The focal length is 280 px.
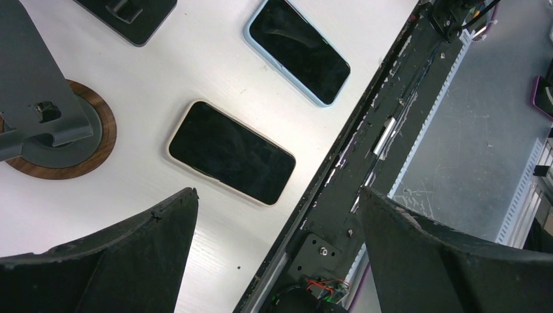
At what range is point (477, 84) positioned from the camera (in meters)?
0.547

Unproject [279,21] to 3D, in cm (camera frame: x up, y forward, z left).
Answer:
(16.7, 34.5, 0.2)

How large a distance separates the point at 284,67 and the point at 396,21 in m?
0.228

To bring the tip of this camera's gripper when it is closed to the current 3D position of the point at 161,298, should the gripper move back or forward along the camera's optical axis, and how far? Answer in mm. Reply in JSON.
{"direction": "back", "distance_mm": 46}

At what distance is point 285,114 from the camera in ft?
1.201

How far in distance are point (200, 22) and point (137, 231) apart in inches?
11.27

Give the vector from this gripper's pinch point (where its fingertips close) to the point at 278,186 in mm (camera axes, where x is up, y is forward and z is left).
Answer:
(-17, 205, 2)

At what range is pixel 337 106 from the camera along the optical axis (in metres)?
0.403

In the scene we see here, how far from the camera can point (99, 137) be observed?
0.876 feet

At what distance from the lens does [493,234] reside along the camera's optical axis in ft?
1.991

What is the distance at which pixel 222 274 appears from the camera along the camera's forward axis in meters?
0.340

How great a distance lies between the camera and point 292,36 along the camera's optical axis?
13.88 inches

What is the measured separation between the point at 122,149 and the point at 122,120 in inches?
1.14

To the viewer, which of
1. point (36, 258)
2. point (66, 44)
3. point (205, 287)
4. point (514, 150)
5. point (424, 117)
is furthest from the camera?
point (514, 150)

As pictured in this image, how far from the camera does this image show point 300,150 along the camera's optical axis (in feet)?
1.246

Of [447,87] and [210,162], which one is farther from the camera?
[447,87]

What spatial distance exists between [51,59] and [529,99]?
857mm

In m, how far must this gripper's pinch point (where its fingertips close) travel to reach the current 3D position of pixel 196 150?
0.184

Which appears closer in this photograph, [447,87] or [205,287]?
[205,287]

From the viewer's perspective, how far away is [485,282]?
2.25 inches

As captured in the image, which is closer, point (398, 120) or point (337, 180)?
point (337, 180)

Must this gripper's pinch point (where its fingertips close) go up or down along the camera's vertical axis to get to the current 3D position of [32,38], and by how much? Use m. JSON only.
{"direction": "up", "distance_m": 0.090}

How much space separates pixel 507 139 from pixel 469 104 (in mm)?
161

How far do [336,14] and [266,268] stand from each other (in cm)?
36.0

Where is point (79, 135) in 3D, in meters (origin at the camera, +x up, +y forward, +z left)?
(0.016, 0.205, 0.148)

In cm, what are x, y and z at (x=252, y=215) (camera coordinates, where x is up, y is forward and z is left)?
(-7.3, 35.3, 3.6)

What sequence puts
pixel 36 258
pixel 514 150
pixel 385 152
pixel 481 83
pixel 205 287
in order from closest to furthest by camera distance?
pixel 36 258 < pixel 205 287 < pixel 385 152 < pixel 481 83 < pixel 514 150
